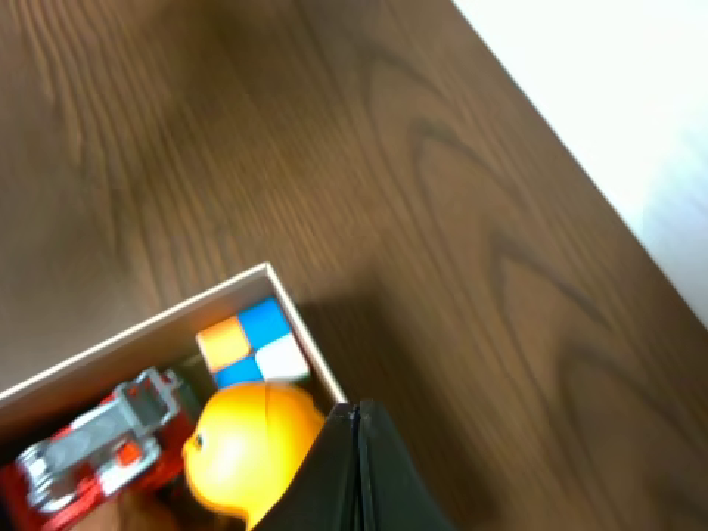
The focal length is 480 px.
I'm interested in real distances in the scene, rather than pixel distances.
Any idea how far point [447, 289] is from point [674, 269]? It comes to 0.173 m.
Check which of point [226, 298] and point [325, 108] is farther from the camera. Point [325, 108], by depth.
Which one is closer up, point [345, 419] or point [313, 70]? It looks like point [345, 419] is nearer.
In the actual world, point [536, 300] is how far from point [226, 298]? Around 0.225 m, point to point.
Need depth of point [674, 269] from the camera. Its depth is about 0.354 m.
Does point [536, 300] sit beyond the 0.2 m mark from the camera? Yes
